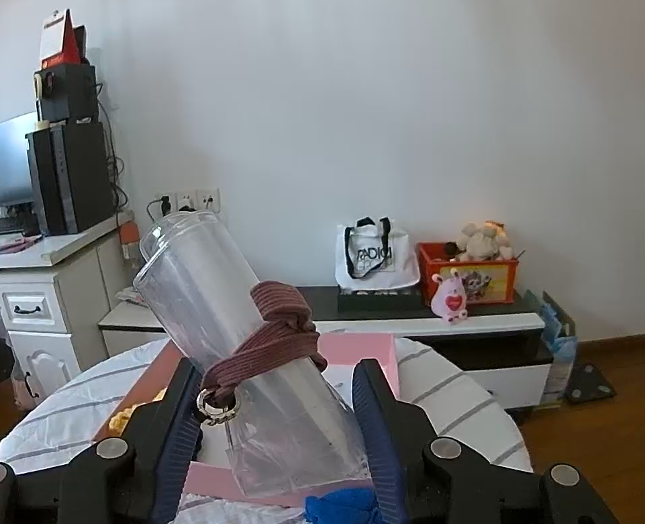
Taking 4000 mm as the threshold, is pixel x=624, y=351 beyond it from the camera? no
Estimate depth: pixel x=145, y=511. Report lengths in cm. Somewhere near 6.0 cm.
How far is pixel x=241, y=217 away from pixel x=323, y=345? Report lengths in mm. Estimated: 1040 mm.
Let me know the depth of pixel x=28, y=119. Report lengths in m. 1.230 m or so.
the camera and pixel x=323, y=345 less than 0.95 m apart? yes
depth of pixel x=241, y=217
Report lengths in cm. I'd estimate 147.2 cm.
